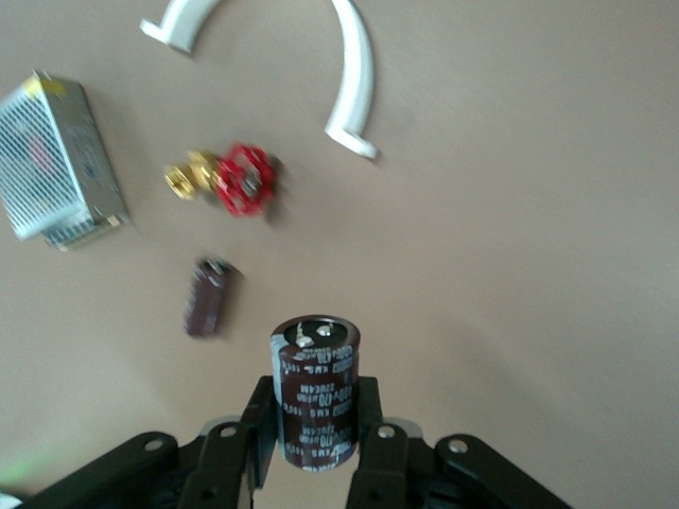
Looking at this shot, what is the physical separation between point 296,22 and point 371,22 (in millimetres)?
56

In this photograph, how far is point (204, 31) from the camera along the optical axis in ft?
1.034

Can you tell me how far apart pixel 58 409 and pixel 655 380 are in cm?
56.0

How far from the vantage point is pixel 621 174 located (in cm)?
23.8

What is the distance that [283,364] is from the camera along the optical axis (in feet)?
0.433

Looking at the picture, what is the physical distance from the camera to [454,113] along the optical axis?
264 mm

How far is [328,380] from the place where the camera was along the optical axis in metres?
0.131

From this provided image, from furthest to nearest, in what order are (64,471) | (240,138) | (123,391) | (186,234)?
(64,471)
(123,391)
(186,234)
(240,138)

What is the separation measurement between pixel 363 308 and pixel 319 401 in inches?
7.01

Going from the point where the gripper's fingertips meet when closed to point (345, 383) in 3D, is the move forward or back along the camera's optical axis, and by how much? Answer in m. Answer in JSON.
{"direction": "back", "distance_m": 0.029}

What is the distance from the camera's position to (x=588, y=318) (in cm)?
25.7

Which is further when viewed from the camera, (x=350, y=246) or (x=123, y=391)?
(x=123, y=391)

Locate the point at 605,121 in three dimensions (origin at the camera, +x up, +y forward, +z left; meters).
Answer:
(0.080, 0.236, -0.152)

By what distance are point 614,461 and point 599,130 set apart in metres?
0.212

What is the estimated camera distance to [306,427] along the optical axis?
136mm

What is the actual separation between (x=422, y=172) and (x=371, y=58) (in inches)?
3.29

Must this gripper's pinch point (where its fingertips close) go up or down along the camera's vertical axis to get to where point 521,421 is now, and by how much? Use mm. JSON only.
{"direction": "down", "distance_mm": 51}

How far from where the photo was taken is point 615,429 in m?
0.263

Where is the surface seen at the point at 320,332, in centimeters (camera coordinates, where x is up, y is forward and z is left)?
(-2.5, 14.2, 0.8)

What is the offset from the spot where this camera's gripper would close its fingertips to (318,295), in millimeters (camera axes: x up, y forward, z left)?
(34, 156, 8)

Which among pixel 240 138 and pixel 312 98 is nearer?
pixel 312 98

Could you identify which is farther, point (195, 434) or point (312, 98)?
point (195, 434)

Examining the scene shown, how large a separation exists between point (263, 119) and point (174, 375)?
0.251m

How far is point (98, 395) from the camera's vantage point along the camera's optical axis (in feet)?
1.414

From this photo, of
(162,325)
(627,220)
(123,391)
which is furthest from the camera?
(123,391)

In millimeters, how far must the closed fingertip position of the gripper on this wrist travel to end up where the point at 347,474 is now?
212

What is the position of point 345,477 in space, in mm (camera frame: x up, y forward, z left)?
(-183, 342, -2)
